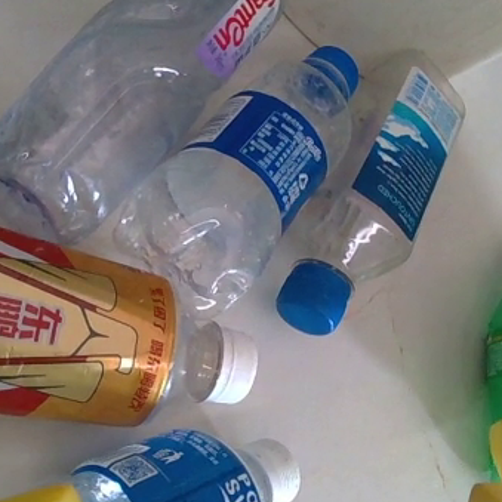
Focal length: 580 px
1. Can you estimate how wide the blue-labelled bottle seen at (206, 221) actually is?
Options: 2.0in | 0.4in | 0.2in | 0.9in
2.0in
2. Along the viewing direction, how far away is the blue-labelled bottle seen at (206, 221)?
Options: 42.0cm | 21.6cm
21.6cm
